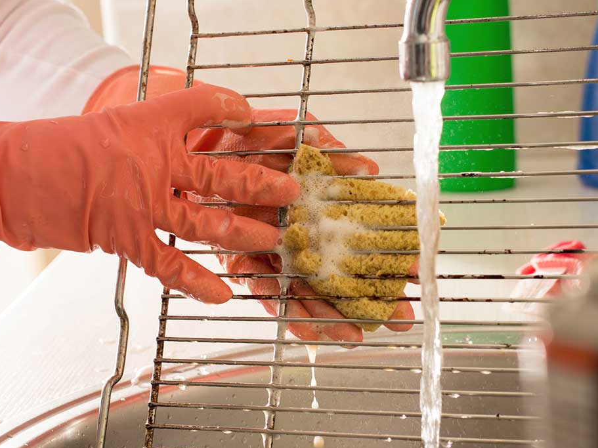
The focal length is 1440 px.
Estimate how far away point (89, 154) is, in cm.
89.5
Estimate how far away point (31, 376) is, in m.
1.02
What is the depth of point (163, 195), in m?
0.91
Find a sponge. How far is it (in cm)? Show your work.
Location: (349, 237)
Endpoints: (302, 145), (390, 316)
Apparent size = √((390 − 302)² + (316 − 145)²) = 192 px
Real size ≈ 11.9 cm
Distance from the camera = focal length × real size ÷ apparent size = 1440 × 11.9 ÷ 192 = 89.2 cm
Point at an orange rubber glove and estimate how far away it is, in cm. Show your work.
Location: (278, 163)
Endpoints: (160, 69), (361, 337)
Apparent size = √((361 − 160)² + (337 − 69)²) = 335 px
Real size ≈ 22.3 cm
Distance from the camera = focal length × real size ÷ apparent size = 1440 × 22.3 ÷ 335 = 95.9 cm
